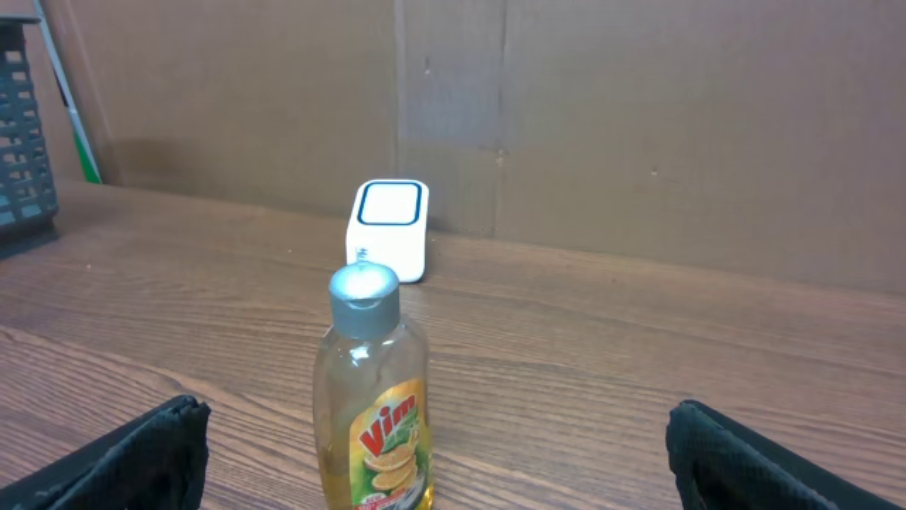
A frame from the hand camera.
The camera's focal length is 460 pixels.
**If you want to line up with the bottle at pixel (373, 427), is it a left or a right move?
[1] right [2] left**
[2] left

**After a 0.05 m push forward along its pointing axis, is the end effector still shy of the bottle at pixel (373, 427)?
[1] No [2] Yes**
[2] Yes

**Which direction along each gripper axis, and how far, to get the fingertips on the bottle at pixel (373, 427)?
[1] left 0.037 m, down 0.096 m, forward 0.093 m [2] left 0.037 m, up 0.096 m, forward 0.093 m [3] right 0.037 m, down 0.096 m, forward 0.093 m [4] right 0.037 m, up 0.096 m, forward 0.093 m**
[1] left 0.037 m, down 0.096 m, forward 0.093 m

